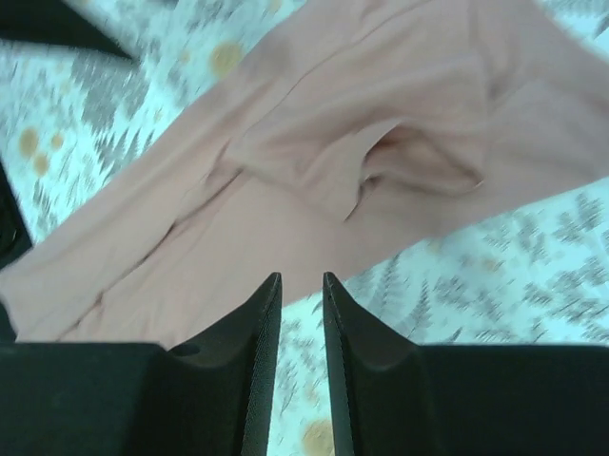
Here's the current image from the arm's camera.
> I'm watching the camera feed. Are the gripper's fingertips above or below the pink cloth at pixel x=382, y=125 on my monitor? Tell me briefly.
The gripper's fingertips appear below the pink cloth at pixel x=382, y=125 in the frame.
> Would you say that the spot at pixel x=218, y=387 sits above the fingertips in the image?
No.
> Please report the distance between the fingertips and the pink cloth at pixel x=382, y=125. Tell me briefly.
Approximately 0.177 m.
